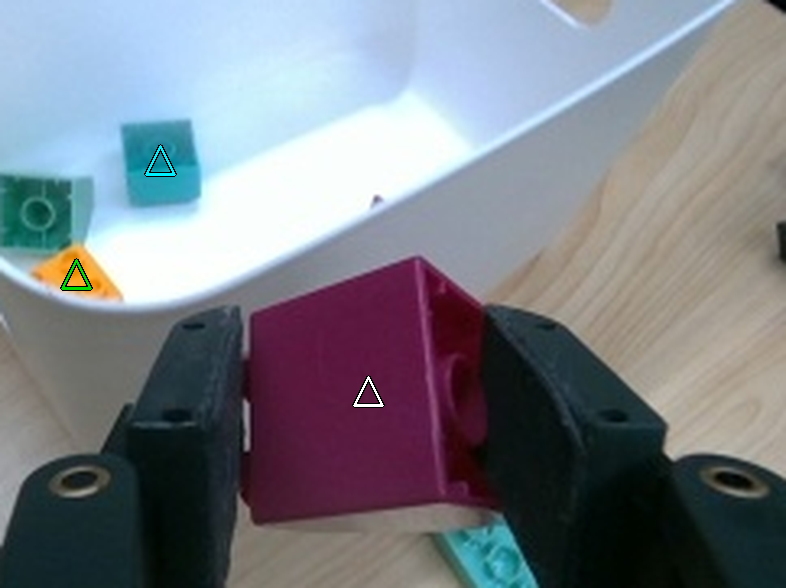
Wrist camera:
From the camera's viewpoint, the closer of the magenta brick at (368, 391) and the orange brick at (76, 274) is the magenta brick.
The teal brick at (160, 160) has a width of 0.03 m.
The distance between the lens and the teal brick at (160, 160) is 0.31 m.
